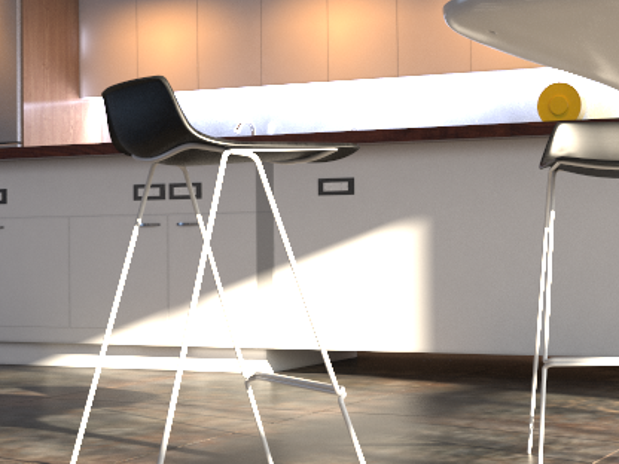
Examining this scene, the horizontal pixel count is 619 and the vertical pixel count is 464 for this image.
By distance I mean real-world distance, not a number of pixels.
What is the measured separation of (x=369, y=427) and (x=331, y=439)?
0.78 ft

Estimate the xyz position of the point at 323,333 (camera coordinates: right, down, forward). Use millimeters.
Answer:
(59, 404, 5254)

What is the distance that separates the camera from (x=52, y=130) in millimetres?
9020

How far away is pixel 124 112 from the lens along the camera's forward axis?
2.44 meters

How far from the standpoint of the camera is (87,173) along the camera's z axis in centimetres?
584

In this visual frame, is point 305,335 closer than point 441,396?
No

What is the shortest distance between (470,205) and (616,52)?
2.78m

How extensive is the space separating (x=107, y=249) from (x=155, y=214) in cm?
28

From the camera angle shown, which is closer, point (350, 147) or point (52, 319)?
point (350, 147)

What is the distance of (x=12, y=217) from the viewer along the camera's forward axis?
6040 mm

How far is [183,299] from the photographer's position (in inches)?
220

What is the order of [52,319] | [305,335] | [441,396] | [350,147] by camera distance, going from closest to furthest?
1. [350,147]
2. [441,396]
3. [305,335]
4. [52,319]

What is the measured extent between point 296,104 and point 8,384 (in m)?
3.86

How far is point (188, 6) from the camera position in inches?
347

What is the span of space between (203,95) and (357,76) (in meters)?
1.33

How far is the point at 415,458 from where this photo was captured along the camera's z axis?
324cm

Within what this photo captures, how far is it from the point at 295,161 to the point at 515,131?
90.2 inches

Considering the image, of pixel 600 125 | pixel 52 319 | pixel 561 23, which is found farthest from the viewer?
pixel 52 319

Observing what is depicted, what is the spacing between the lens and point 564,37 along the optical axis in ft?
7.06

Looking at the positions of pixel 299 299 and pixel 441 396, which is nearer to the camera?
pixel 441 396

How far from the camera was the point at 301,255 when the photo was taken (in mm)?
5304

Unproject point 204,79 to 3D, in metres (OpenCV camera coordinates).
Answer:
(-0.68, -1.00, 8.74)

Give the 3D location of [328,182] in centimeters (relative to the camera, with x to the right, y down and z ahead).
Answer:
(8, -20, 524)
